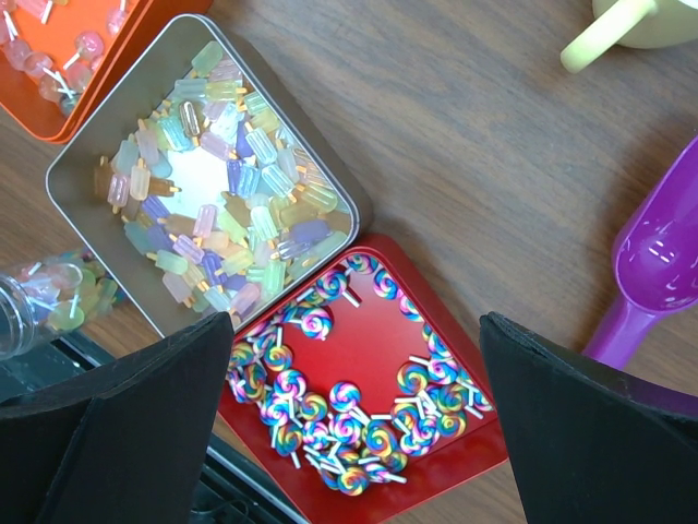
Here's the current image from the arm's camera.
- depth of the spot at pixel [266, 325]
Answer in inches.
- The camera is 13.4 inches from the spot at pixel [266, 325].
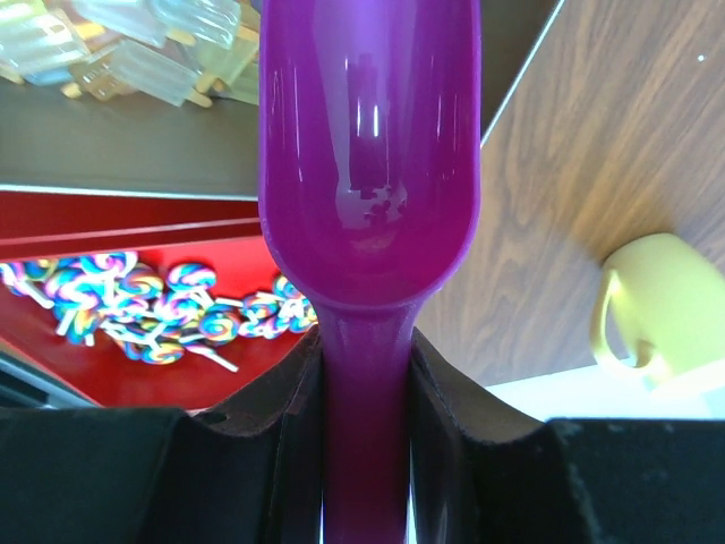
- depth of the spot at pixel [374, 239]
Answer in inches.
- The camera is 4.3 inches from the spot at pixel [374, 239].
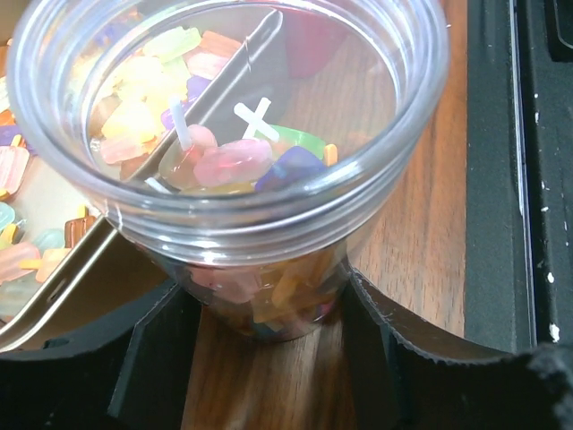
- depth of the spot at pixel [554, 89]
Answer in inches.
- The camera is 7.7 inches from the spot at pixel [554, 89].
